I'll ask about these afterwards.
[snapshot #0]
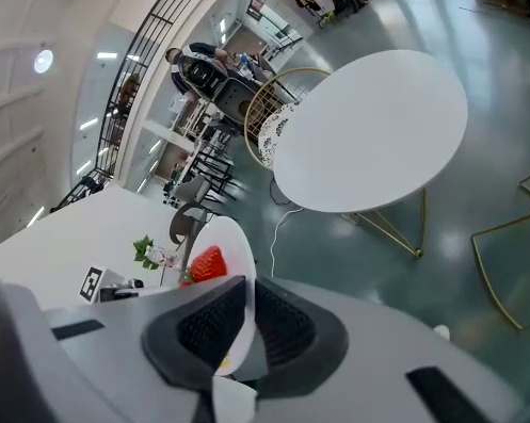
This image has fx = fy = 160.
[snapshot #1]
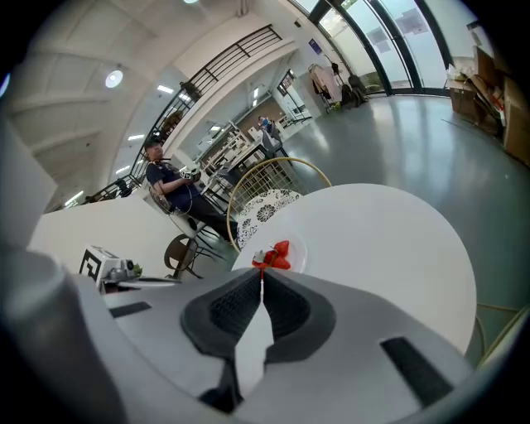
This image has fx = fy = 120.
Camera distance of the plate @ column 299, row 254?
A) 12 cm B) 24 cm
B)
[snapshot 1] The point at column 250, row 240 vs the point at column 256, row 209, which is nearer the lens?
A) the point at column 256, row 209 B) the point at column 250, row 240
B)
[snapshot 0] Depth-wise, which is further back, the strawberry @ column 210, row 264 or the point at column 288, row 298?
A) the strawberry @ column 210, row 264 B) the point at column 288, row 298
A)
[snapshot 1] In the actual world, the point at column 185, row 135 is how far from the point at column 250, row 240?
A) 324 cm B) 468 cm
B)
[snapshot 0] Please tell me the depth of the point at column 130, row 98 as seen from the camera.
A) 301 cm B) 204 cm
A)
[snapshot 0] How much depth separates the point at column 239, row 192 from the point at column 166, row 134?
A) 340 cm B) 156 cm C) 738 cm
B)
